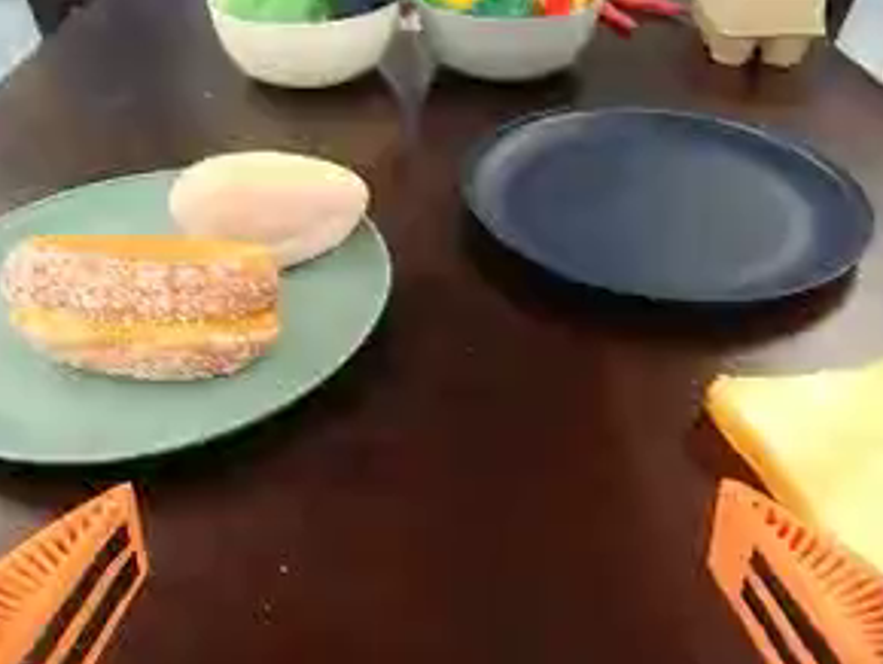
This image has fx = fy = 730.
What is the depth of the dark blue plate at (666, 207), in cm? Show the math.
Physical size ≈ 24.6 cm
Opposite edges: (470, 168), (867, 247)
Apparent size = √((867 - 470)² + (247 - 168)²) = 405 px
Depth = focal length · physical size / apparent size = 730 · 24.6 / 405 = 44.3 cm
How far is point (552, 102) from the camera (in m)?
0.618
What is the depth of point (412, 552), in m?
0.281
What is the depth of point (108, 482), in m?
0.309
